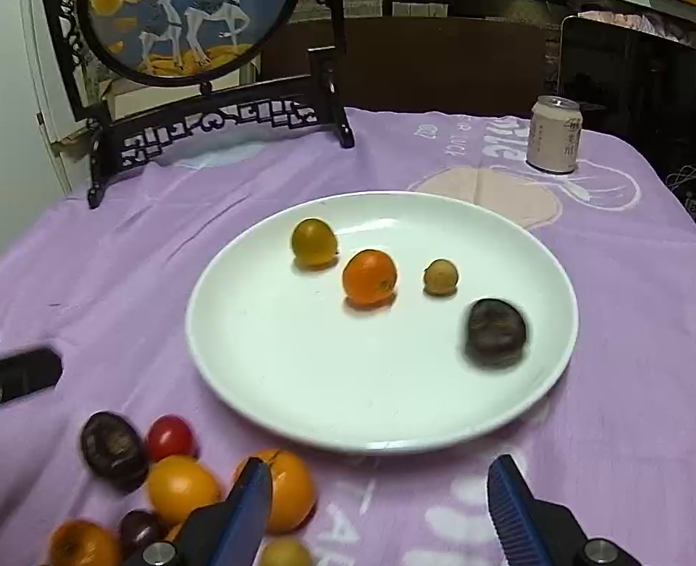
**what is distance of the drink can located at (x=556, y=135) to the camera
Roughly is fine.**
47 cm

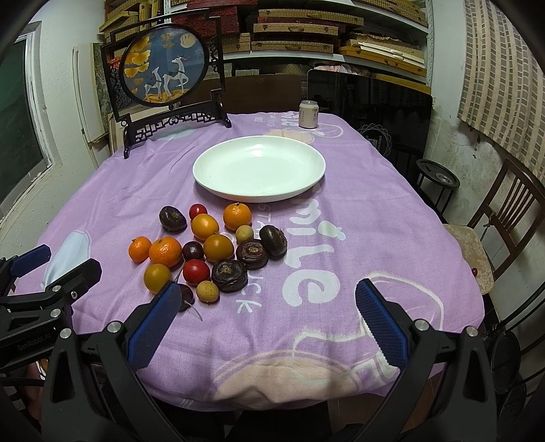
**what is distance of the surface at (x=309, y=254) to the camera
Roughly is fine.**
26 cm

